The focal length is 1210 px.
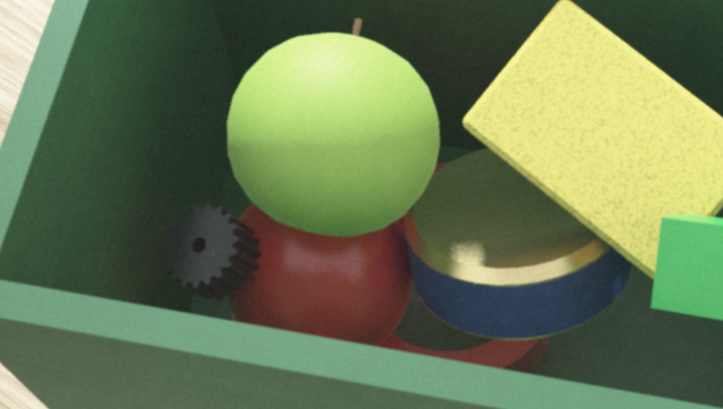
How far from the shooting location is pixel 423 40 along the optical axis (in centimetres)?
52.0

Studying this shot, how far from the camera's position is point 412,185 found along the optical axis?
0.411 meters

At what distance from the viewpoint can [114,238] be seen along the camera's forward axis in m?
0.449

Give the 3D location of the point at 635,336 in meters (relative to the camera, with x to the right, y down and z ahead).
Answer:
(0.126, 0.061, 0.555)

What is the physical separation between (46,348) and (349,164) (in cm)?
11.1

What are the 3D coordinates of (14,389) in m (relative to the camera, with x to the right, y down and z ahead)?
(-0.161, 0.086, 0.563)

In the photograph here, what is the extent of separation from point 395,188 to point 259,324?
9.2cm

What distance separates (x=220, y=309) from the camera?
22.49 inches

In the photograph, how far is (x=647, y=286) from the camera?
0.565 m

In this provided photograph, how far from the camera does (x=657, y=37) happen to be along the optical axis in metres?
0.483

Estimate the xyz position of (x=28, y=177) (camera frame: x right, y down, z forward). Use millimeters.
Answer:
(-99, -8, 363)

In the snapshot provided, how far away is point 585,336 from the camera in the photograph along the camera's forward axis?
0.556 meters

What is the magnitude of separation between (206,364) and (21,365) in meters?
0.079

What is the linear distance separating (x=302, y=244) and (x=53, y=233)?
98 mm

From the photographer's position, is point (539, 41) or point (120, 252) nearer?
point (539, 41)

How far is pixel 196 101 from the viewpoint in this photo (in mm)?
526

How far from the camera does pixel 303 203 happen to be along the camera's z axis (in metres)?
0.404

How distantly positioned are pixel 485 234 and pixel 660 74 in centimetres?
8.6

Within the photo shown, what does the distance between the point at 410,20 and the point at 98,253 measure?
166mm
